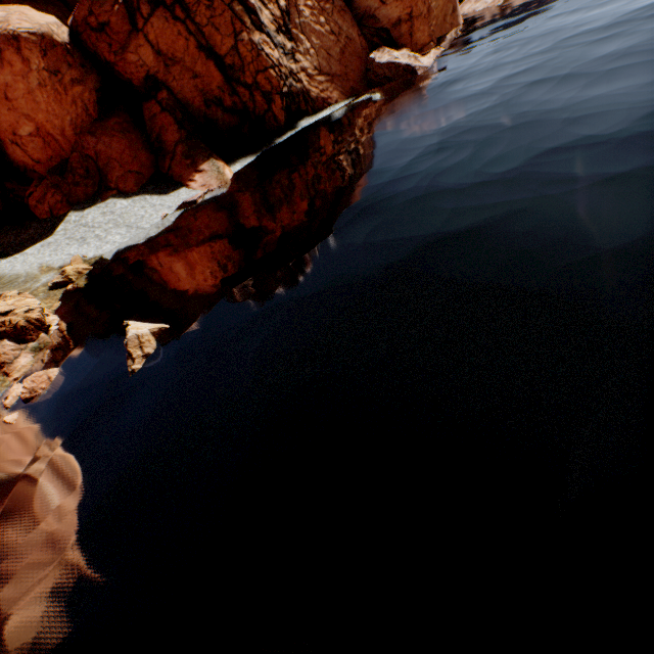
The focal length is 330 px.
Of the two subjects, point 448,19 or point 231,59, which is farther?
point 448,19

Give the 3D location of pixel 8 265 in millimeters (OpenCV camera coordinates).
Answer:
(-25553, -4963, 26250)

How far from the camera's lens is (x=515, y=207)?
1211 centimetres

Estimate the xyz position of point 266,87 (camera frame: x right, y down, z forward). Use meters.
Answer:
(-5.71, -22.52, 30.73)

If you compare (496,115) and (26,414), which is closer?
(26,414)

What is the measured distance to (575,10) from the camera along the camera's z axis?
99.2 ft

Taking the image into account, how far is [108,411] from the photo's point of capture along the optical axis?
11438 millimetres

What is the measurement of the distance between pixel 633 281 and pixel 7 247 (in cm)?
4055

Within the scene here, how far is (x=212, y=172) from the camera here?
27.8 metres

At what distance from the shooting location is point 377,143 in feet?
72.3

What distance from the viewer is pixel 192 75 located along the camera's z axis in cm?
2909

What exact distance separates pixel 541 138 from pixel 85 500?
73.2 ft

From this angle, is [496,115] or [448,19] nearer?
[496,115]

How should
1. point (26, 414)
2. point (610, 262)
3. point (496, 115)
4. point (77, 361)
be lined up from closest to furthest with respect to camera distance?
point (610, 262), point (26, 414), point (77, 361), point (496, 115)

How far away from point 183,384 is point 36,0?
4063 centimetres

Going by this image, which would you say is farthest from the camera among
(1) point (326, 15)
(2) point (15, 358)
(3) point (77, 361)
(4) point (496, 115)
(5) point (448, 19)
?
(5) point (448, 19)

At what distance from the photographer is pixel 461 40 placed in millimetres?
37719

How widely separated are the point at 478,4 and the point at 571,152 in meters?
58.5

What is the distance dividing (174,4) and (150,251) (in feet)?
72.6

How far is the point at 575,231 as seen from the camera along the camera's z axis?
10.3m

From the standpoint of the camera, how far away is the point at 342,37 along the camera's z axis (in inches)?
1337

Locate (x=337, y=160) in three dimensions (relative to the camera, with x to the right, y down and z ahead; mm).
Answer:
(728, -11267, 22188)

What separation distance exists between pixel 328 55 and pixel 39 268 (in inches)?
1315
